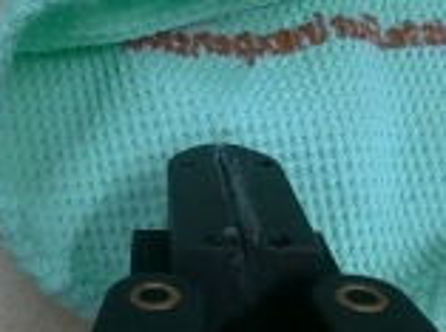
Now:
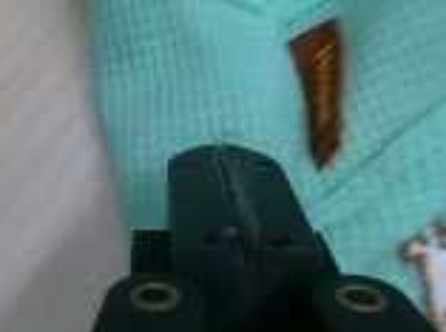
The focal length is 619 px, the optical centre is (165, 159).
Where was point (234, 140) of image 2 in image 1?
moved
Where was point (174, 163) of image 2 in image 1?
on the gripper
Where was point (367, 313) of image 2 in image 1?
on the gripper
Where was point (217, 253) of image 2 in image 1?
on the gripper
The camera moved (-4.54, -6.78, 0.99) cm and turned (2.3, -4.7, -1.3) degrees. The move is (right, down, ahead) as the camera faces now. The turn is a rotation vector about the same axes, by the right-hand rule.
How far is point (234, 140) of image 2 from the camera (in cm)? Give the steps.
Match in image 1: it moved, so can't triangulate
Depth by eye ≈ 10.1 cm
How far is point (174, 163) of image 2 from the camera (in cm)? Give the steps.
Match in image 1: it moves with the camera, so can't triangulate
Depth by eye ≈ 9.5 cm
